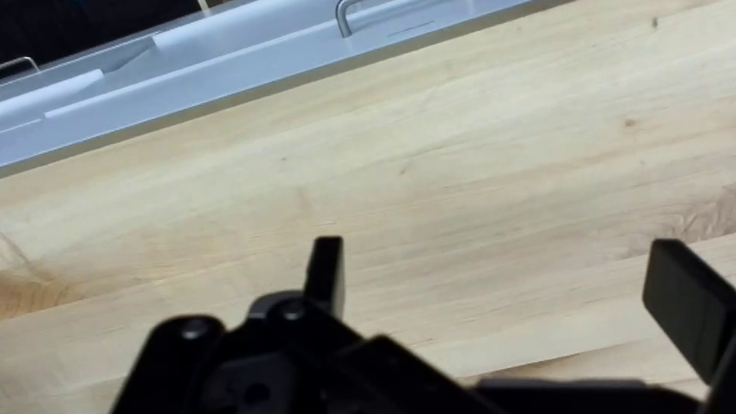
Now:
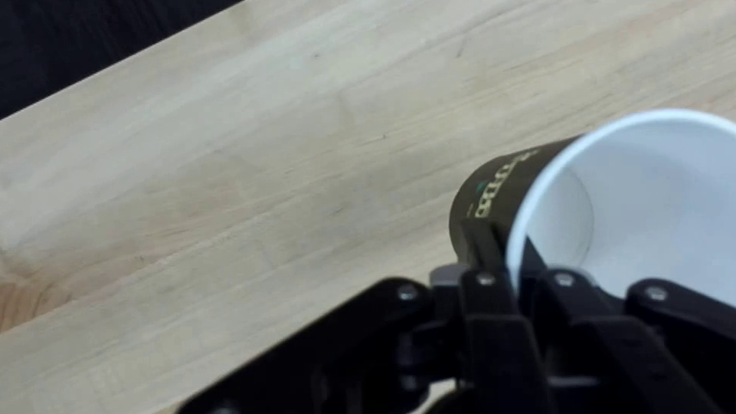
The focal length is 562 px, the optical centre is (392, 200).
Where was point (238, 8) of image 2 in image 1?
[219, 115]
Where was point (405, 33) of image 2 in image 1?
[360, 151]
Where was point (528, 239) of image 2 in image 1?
moved
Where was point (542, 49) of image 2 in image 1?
[472, 177]
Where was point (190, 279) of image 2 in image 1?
[176, 295]
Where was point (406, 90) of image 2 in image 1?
[356, 192]
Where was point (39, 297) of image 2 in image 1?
[60, 293]
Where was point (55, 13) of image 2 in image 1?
out of view
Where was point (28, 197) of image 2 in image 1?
[46, 229]
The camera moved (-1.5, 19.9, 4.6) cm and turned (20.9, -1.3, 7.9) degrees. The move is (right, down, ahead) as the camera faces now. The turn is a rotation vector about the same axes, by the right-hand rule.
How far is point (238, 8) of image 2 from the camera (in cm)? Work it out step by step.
Same point in image 1: (219, 115)
Lens distortion: small
Corrected for the turn = (219, 115) rotated by (-20.9, 1.3, -7.9) degrees = (234, 346)
Shift in y = 346 − 8 = 338 px
Pixels from centre = 346 − 200 = 146 px
Depth = (focal length × move down − pixels from centre × move ahead) ÷ shift = (562 × 19.9 − 146 × 4.6) ÷ 338 = (11183.8 − 671.6) ÷ 338 = 10512.2 ÷ 338 = 31.1 cm
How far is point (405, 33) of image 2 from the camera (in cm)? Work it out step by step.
Same point in image 1: (360, 151)
Lens distortion: small
Corrected for the turn = (360, 151) rotated by (-20.9, 1.3, -7.9) degrees = (380, 364)
Shift in y = 364 − 33 = 331 px
Pixels from centre = 364 − 200 = 164 px
Depth = (focal length × move down − pixels from centre × move ahead) ÷ shift = (562 × 19.9 − 164 × 4.6) ÷ 331 = (11183.8 − 754.4) ÷ 331 = 10429.4 ÷ 331 = 31.5 cm
